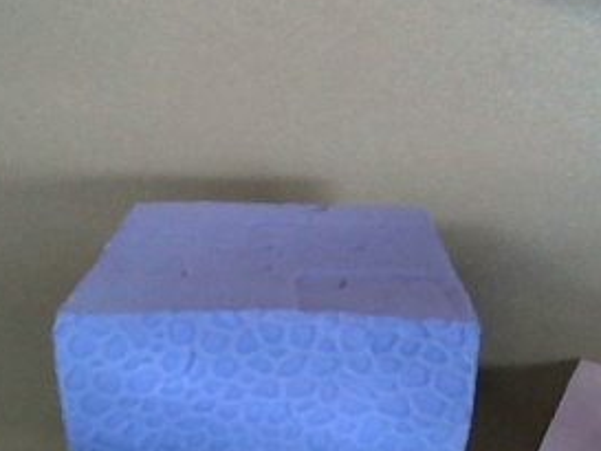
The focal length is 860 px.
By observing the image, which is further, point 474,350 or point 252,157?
point 252,157

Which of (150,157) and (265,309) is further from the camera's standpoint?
(150,157)

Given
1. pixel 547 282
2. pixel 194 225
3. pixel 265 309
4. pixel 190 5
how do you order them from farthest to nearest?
pixel 547 282 > pixel 190 5 > pixel 194 225 > pixel 265 309

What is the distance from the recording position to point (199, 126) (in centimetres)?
20.3

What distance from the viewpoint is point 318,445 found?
124 mm

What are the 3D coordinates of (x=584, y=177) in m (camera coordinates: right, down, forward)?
(0.072, -0.012, 0.213)

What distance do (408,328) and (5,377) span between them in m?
0.135

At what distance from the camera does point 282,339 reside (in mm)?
118

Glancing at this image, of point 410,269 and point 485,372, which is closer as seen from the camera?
point 410,269

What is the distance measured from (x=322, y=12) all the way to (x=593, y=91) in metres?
0.070

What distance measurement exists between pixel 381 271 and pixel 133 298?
38 millimetres

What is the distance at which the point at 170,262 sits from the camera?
0.134m

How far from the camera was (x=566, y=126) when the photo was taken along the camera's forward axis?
208 millimetres

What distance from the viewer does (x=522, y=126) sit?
208mm

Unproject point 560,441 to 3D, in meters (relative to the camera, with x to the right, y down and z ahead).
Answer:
(0.068, 0.056, 0.224)

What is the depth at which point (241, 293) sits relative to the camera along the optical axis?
12.2 centimetres

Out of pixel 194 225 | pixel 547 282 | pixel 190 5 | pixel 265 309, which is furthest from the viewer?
pixel 547 282

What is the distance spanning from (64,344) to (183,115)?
0.307 ft

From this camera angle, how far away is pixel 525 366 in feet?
0.744

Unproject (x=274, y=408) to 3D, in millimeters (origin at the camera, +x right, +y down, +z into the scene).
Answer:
(-4, 26, 122)

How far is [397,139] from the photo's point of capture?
0.207 metres

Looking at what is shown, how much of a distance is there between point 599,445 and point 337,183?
0.088 m

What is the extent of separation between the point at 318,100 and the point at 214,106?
0.025m
